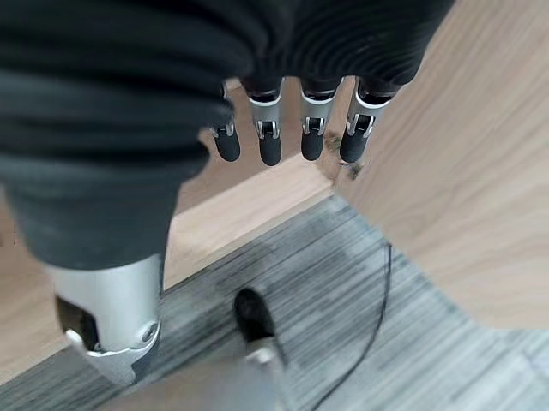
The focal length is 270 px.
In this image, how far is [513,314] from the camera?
0.443 m

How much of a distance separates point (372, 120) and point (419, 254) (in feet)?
1.611

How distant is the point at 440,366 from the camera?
543 mm

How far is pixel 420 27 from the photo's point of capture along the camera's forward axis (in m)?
0.061

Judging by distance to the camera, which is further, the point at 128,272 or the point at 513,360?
the point at 513,360

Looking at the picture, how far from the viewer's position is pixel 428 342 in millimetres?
557

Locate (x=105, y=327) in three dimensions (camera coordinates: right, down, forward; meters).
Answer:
(-0.042, 0.030, 0.074)

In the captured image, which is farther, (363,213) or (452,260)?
(363,213)

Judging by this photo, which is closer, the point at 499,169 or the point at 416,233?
the point at 499,169

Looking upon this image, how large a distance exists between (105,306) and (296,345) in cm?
54.4

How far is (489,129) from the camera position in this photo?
0.982ft

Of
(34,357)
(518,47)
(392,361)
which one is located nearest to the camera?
(518,47)

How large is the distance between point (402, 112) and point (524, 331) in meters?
0.576

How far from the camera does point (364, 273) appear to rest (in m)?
0.597

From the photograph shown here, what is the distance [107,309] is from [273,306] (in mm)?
529

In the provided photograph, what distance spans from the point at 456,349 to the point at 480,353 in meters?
0.052

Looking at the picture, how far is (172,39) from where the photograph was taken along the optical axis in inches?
1.73

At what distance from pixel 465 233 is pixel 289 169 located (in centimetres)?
33.4

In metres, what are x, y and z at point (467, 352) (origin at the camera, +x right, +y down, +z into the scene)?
(0.425, 0.274, 0.554)

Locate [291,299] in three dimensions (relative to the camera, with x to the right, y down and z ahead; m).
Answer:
(0.065, 0.171, 0.575)

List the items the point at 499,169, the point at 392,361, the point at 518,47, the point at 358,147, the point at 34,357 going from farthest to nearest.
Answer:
the point at 392,361 → the point at 34,357 → the point at 499,169 → the point at 518,47 → the point at 358,147

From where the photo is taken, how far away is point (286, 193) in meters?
0.580

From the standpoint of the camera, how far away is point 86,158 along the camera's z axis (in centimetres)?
4.4
